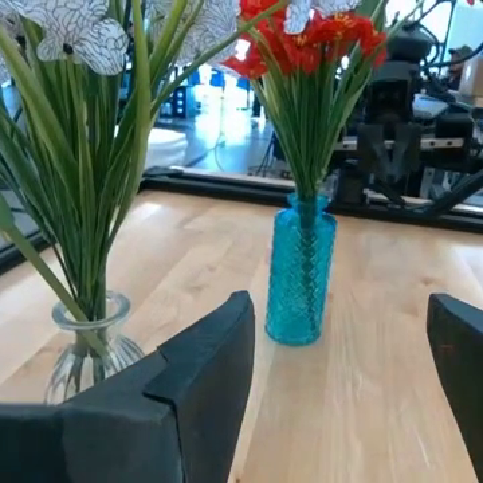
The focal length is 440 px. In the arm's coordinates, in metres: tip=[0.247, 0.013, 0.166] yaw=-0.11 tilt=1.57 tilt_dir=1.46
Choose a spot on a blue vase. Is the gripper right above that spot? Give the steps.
Blue vase: at (301, 274)
Where the gripper would land: below the picture
Gap right in the picture ≈ -0.006 m
Gap up in the picture ≈ 0.238 m
Picture right, in the arm's axes = (cos(yaw), sin(yaw)) = (cos(-0.11), sin(-0.11)) = (0.994, -0.110)
Picture up, in the arm's axes = (-sin(yaw), cos(yaw)) = (0.110, 0.994)
Move = gap right × picture right + gap up × picture up = -0.006 × (0.994, -0.110) + 0.238 × (0.110, 0.994) = (0.020, 0.237) m
Target = tip + move = (0.247, 0.013) + (0.020, 0.237) = (0.267, 0.250) m
Distance to move = √(0.020² + 0.237²) = 0.238 m
Lined up (within 0.02 m)? 0.238 ≥ 0.02, so no
